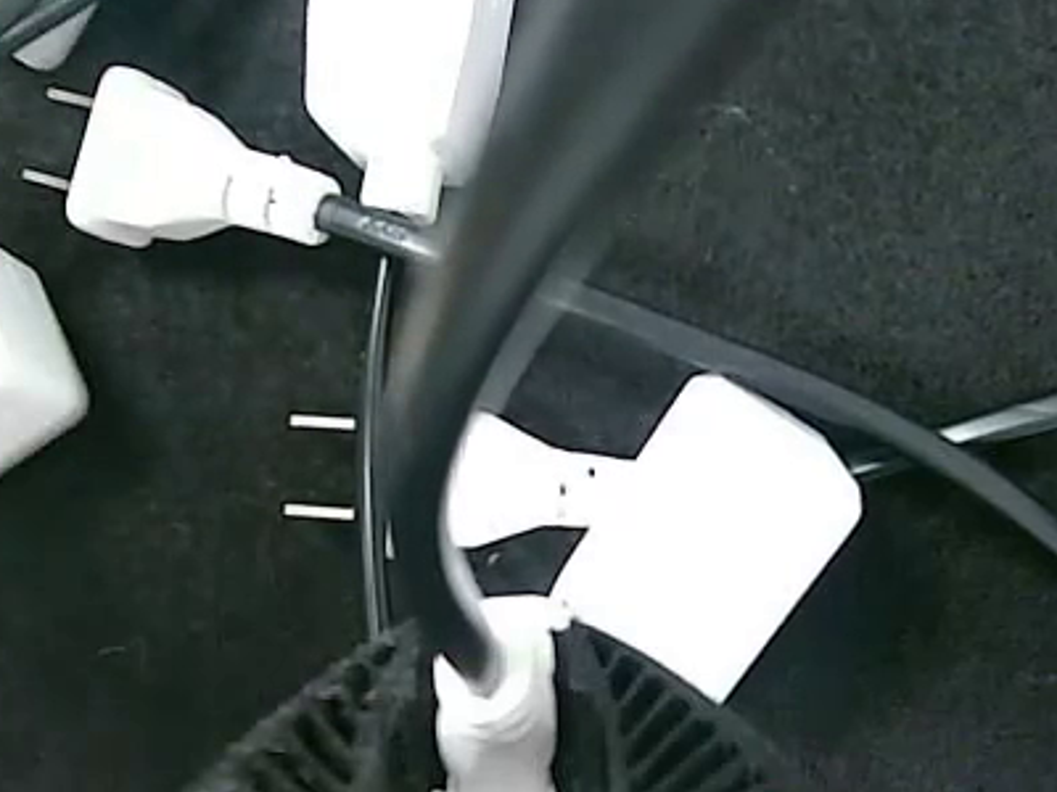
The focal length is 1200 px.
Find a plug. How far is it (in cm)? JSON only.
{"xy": [495, 761], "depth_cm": 12.3}
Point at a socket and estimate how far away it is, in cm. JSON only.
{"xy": [397, 22], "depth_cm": 15.1}
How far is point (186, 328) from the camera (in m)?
0.181
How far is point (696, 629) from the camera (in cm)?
15.3
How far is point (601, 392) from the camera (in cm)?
17.0
